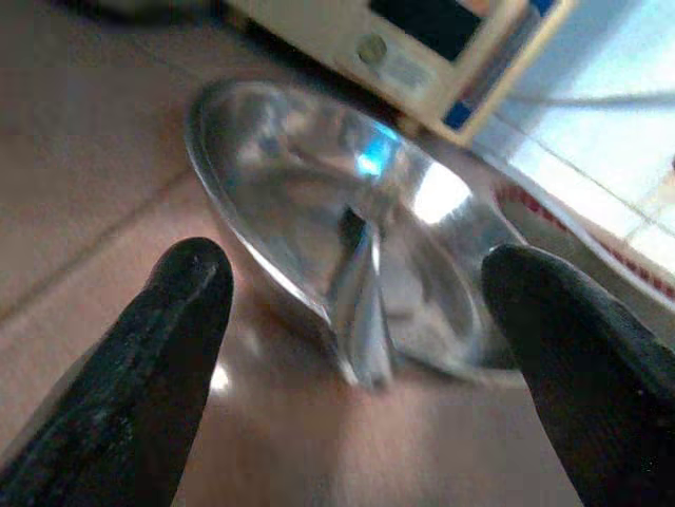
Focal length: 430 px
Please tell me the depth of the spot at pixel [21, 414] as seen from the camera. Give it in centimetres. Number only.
8.3
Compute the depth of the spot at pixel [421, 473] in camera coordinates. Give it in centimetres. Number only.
12.2
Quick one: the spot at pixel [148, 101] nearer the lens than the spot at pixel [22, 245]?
No
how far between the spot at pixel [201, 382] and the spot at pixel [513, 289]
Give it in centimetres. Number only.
6.7
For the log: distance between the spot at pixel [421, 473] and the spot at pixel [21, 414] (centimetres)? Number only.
9.9
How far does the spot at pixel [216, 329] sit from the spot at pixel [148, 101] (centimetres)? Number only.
14.2
